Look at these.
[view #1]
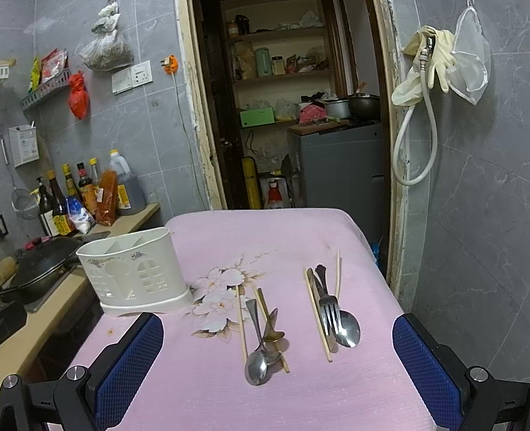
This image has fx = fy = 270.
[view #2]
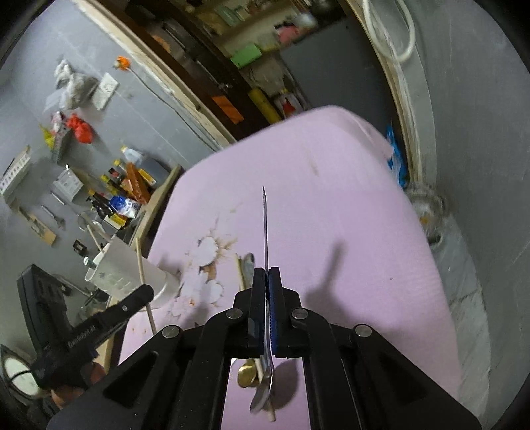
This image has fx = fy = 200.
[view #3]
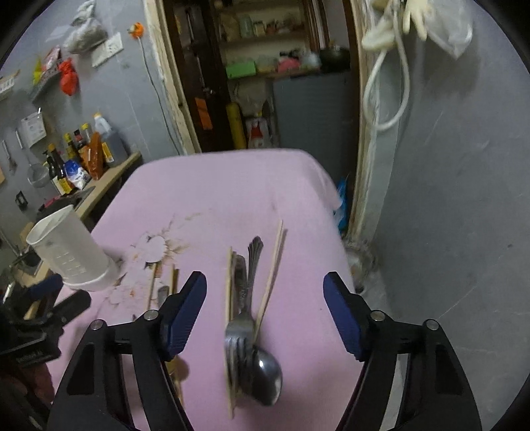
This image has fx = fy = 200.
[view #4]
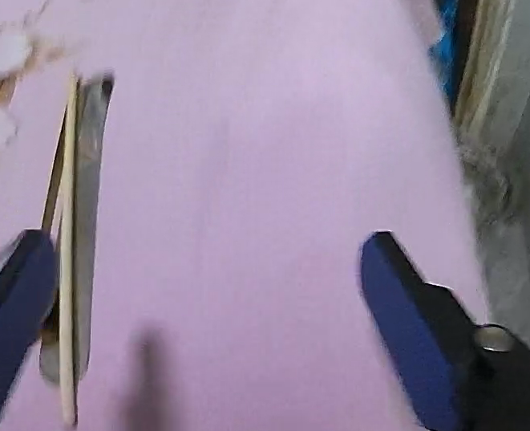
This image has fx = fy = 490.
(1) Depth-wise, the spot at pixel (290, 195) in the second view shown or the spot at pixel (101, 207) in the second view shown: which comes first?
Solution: The spot at pixel (290, 195) in the second view shown
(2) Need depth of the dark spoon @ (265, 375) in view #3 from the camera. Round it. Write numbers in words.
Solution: Thirteen centimetres
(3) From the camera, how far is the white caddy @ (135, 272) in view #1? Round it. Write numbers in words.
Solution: Thirty-nine centimetres
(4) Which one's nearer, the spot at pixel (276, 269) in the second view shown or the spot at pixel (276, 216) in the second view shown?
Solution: The spot at pixel (276, 269) in the second view shown
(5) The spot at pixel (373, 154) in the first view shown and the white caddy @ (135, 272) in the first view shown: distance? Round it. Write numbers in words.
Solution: One hundred twenty-four centimetres
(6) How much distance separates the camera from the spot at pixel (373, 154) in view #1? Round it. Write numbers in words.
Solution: One hundred twenty-nine centimetres
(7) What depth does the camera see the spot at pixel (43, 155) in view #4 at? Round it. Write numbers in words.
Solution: Twenty-two centimetres
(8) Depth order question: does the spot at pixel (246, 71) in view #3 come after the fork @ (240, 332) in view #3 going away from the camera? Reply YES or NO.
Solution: YES
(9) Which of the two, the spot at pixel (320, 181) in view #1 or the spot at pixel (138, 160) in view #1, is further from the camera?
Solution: The spot at pixel (320, 181) in view #1
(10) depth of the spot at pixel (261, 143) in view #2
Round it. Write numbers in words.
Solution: Forty centimetres
